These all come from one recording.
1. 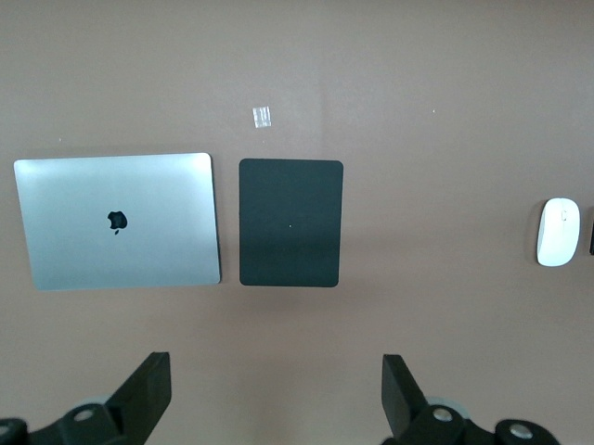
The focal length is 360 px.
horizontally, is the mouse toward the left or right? right
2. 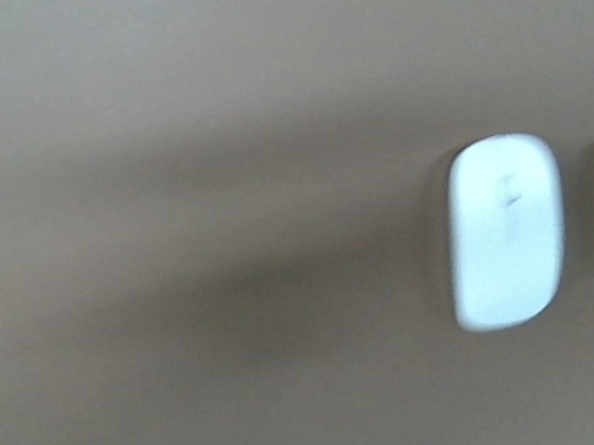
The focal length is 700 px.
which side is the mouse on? right
